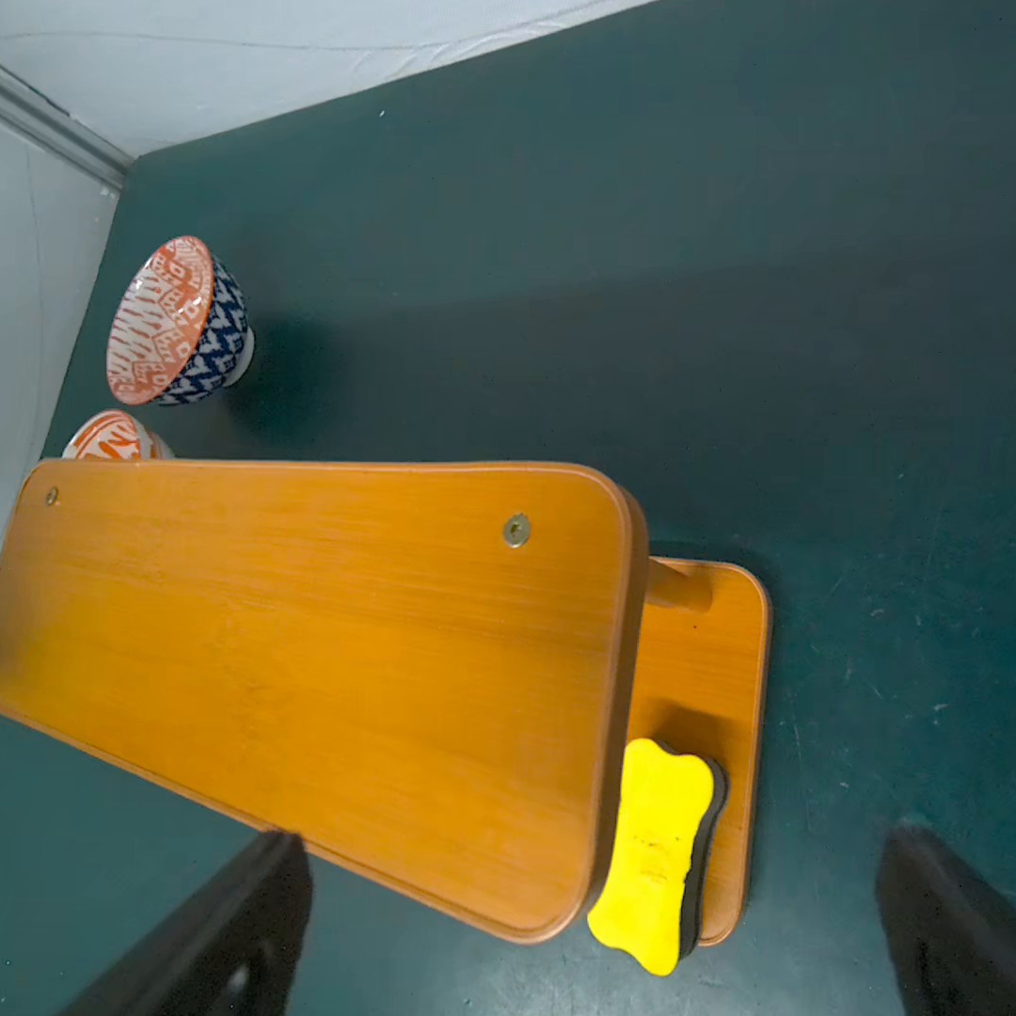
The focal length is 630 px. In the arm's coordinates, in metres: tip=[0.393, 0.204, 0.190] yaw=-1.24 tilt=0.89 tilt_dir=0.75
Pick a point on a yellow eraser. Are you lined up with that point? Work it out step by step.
Yellow eraser: at (652, 853)
Spot straight below the gripper: (790, 806)
Offset right in the image ≈ -0.046 m
Offset up in the image ≈ -0.016 m
Image right, in the arm's axes = (cos(yaw), sin(yaw)) = (cos(-1.24), sin(-1.24)) = (0.325, -0.946)
Image up, in the arm's axes = (-sin(yaw), cos(yaw)) = (0.946, 0.325)
Move = offset right × image right + offset up × image up = -0.046 × (0.325, -0.946) + (-0.016) × (0.946, 0.325) = (-0.030, 0.038) m
Target = tip + move = (0.393, 0.204) + (-0.030, 0.038) = (0.363, 0.242) m
Length of the move = √((-0.030)² + 0.038²) = 0.048 m
Lined up (within 0.02 m)? 0.048 ≥ 0.02, so no
